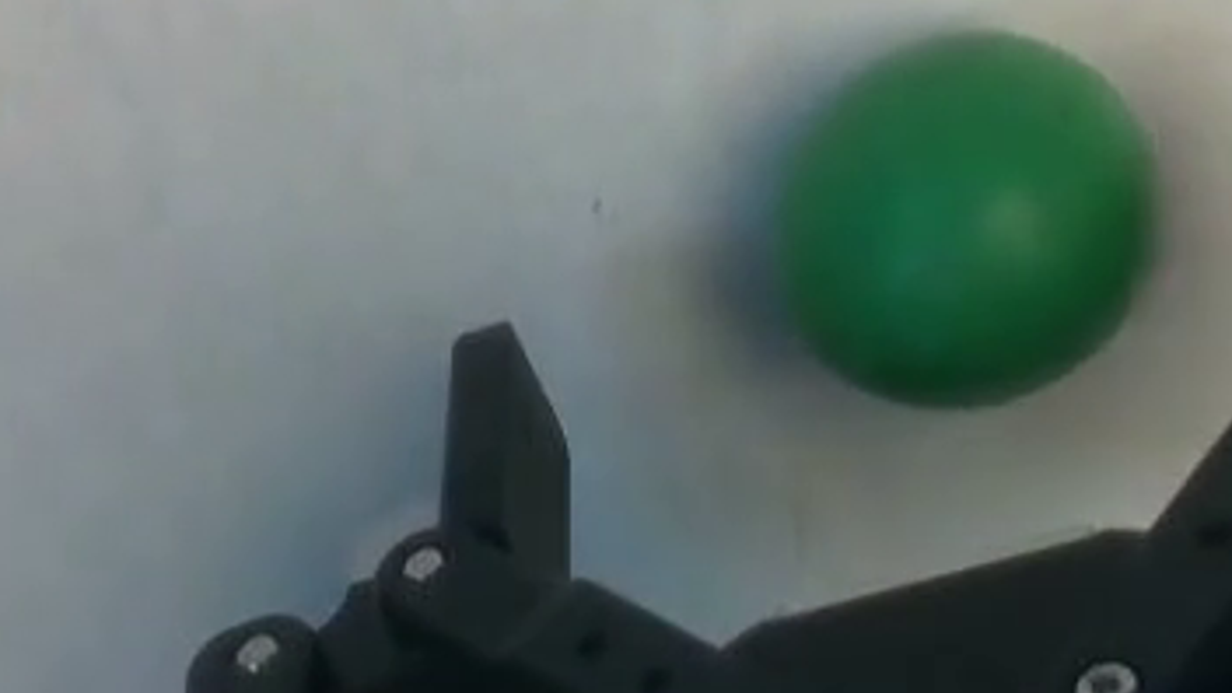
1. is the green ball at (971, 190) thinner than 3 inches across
yes
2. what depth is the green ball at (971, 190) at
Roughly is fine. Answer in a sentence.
Its depth is about 9 inches.
